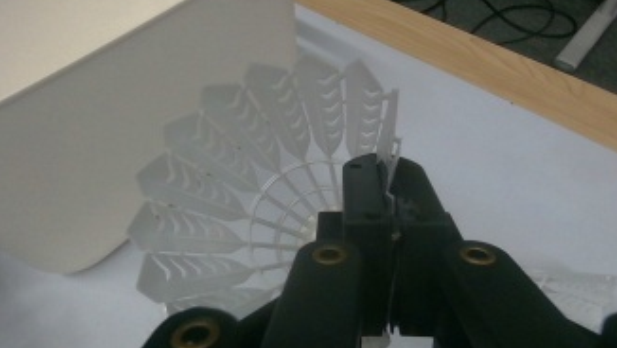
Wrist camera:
In this picture, how far from the camera is the spot at pixel column 443, row 278? (in centimetres) Answer: 7.0
Find the depth of the spot at pixel column 536, row 55. (in centimetres) Answer: 131.2
Distance of the spot at pixel column 70, row 339 from the lens? (in centimetres) Answer: 26.5
how far the spot at pixel column 184, row 199 from the spot at pixel column 443, row 278
(in centimetres) Answer: 11.5
distance from camera to the spot at pixel column 241, row 10? (in centimetres) Answer: 25.2
i need the depth for the spot at pixel column 612, row 167
(in centimetres) Answer: 31.0
Compare the depth of the spot at pixel column 530, row 97 and the spot at pixel column 184, row 199; which is closer to the camera? Answer: spot at pixel column 184, row 199
